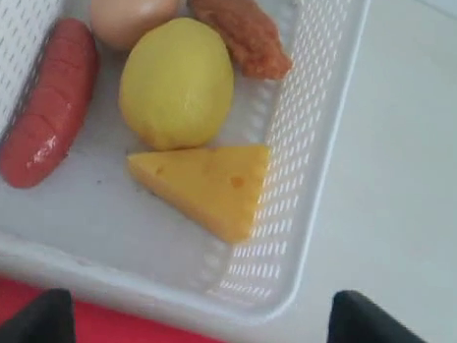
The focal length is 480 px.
Is 'go right' good advice for getting the gripper to the sausage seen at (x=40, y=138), judging by the camera view?
no
If the sausage were pushed sideways toward the image's nearest edge, would it go left or right?
left
